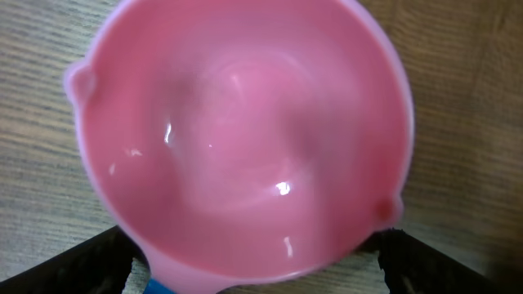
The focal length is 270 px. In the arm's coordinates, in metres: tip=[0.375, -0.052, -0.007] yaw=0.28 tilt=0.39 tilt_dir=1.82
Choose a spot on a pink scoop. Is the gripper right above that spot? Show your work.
Pink scoop: pixel (239, 95)
Spot straight below the gripper: (259, 241)
Error right in the image ≈ -0.007 m
Error up in the image ≈ 0.051 m
Image right, in the arm's axes = (cos(yaw), sin(yaw)) = (cos(0.28), sin(0.28)) = (0.961, 0.276)
Image up, in the arm's axes = (-sin(yaw), cos(yaw)) = (-0.276, 0.961)
Move = error right * image right + error up * image up = -0.007 * (0.961, 0.276) + 0.051 * (-0.276, 0.961) = (-0.021, 0.047) m
New position = tip + move = (0.375, -0.052) + (-0.021, 0.047) = (0.354, -0.005) m
Distance to move = sqrt((-0.021)^2 + 0.047^2) = 0.051 m
Lined up (within 0.02 m)? 0.051 >= 0.02, so no
